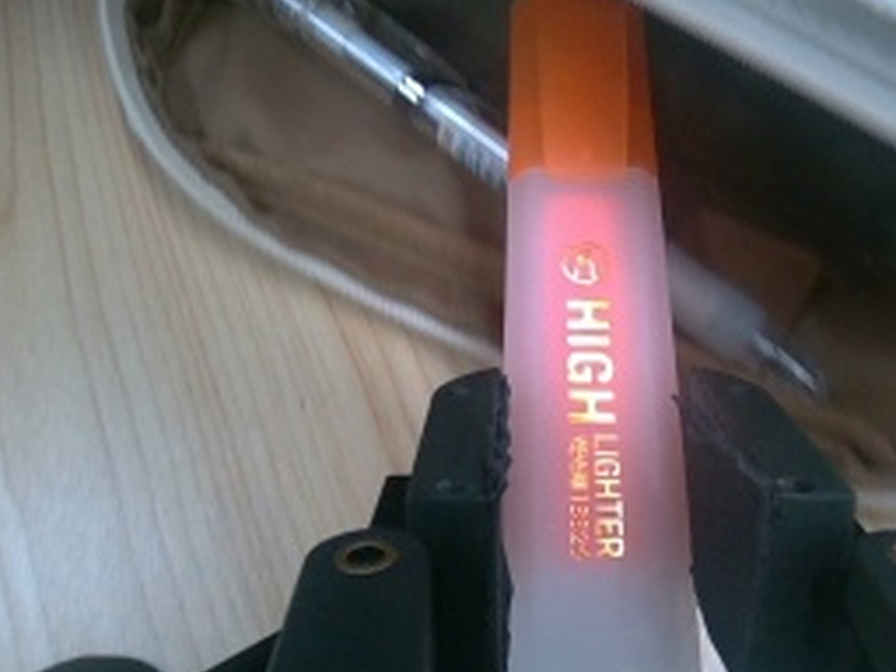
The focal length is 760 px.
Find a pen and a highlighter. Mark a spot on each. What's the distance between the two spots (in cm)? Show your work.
Pen: at (313, 5), depth ≈ 15.5 cm
Highlighter: at (603, 624), depth ≈ 8.0 cm
Gap in the image plane ≈ 11.6 cm
Depth gap = 15.5 - 8.0 = 7.5 cm
Total distance = sqrt(gap in the image plane^2 + depth gap^2) = sqrt(11.6^2 + 7.5^2) = 13.8 cm
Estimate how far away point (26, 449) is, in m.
0.145
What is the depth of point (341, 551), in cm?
6.6
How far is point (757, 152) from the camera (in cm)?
15.4
